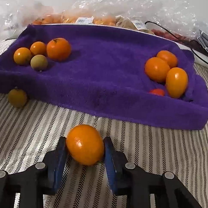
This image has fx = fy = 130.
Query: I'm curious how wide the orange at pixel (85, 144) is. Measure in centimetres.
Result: 3.0
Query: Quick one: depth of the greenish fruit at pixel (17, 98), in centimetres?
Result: 14.6
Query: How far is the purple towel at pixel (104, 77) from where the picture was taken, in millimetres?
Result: 182
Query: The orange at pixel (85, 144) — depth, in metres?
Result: 0.100
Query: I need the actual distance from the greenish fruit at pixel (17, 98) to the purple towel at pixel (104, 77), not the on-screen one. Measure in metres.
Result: 0.119
